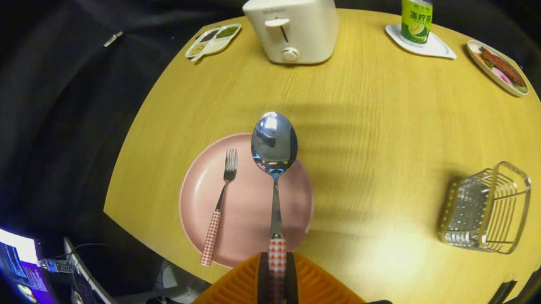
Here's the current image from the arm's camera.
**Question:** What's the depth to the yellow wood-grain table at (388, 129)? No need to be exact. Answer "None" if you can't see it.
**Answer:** Around 26 cm.

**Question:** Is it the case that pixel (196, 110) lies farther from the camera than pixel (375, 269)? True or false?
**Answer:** True.

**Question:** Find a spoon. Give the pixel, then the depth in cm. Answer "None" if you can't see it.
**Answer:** (274, 149), 18 cm

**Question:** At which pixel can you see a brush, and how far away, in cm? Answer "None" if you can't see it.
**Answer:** None

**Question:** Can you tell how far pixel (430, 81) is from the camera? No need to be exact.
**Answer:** Around 26 cm.

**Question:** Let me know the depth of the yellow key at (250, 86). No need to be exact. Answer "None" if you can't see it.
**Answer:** None

